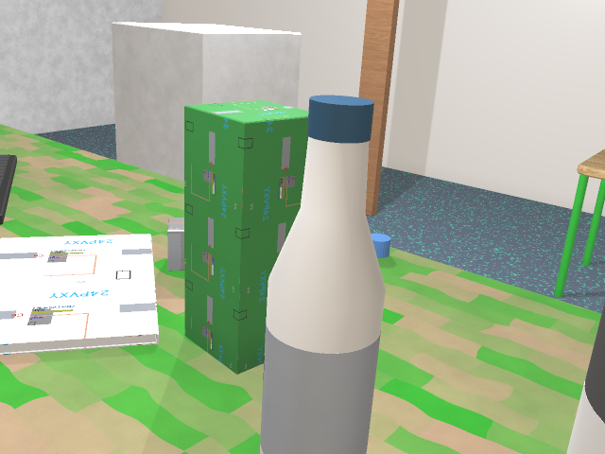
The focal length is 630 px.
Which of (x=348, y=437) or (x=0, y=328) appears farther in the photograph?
(x=0, y=328)

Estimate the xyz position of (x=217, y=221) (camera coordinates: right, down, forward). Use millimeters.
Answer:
(-62, -4, 462)

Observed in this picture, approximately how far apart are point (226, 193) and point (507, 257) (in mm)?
2207

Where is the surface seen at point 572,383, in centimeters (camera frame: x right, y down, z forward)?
(21.5, 12.5, 50.0)

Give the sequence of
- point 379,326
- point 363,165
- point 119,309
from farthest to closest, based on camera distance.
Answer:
point 119,309, point 379,326, point 363,165

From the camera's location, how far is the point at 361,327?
301 mm

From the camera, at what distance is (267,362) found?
0.323 meters

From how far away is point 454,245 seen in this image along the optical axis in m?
2.567

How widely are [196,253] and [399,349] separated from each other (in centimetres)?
19.0

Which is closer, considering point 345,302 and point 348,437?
point 345,302

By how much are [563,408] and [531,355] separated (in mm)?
75

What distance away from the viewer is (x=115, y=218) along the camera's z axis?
2.619ft

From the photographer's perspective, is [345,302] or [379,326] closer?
[345,302]

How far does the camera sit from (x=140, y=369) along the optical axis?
481mm

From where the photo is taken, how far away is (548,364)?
0.525 meters

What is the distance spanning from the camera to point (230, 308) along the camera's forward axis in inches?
18.55

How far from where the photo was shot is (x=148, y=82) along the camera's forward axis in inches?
68.33

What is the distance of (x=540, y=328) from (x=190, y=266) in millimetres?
329

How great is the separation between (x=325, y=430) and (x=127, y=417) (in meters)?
0.173

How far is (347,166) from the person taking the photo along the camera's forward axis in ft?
0.937

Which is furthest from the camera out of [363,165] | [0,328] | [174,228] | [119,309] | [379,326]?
[174,228]

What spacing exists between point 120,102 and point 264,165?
1519 millimetres

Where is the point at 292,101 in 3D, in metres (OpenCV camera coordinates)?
(-0.030, -0.382, 1.912)
